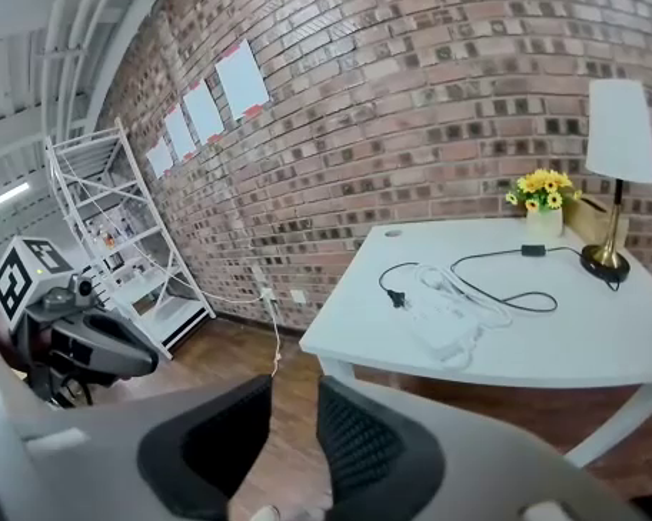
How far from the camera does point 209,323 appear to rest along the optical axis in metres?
1.855

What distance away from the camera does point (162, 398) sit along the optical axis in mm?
52

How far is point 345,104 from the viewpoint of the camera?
672 mm

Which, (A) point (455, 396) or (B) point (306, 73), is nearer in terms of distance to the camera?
(B) point (306, 73)

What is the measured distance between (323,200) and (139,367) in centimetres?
85.0

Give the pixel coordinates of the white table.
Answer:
(556, 336)

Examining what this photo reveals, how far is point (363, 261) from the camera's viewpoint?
2.030 feet

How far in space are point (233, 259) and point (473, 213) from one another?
1.325 m

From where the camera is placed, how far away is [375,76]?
23.16 inches

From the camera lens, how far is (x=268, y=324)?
1.570 m

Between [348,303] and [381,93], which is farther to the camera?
[381,93]

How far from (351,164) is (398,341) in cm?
65.6

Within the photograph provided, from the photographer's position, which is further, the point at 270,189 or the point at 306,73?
the point at 270,189

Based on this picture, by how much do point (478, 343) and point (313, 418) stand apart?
3.125 feet

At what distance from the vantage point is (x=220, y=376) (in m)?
1.261

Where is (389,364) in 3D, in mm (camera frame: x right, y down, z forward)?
(104, 163, 319)

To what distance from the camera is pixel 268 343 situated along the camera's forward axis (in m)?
1.471

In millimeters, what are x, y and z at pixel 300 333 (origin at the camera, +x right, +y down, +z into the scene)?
(-168, 507, 1438)
